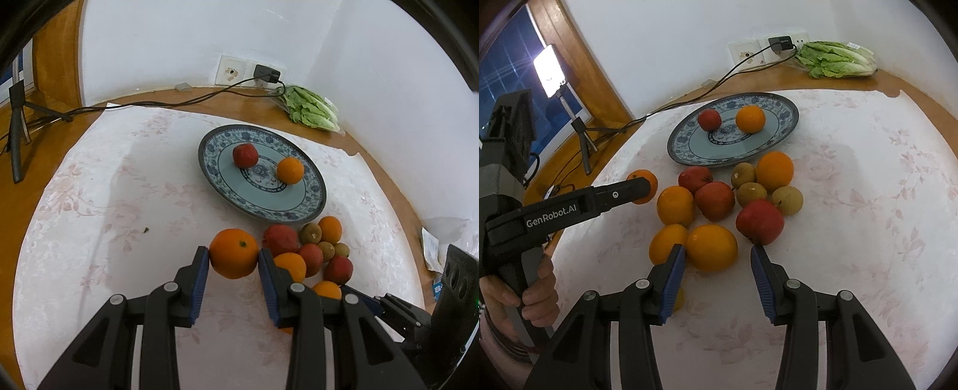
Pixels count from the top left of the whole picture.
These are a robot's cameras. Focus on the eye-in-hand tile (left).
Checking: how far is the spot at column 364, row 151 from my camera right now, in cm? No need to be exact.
50 centimeters.
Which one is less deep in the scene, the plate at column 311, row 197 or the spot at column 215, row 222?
The spot at column 215, row 222.
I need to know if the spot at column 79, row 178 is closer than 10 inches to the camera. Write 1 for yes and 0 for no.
1
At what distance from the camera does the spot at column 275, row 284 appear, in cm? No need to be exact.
8 centimeters.
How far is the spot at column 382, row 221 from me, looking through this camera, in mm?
264 millimeters.
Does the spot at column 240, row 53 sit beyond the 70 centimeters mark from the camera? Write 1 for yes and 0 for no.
0
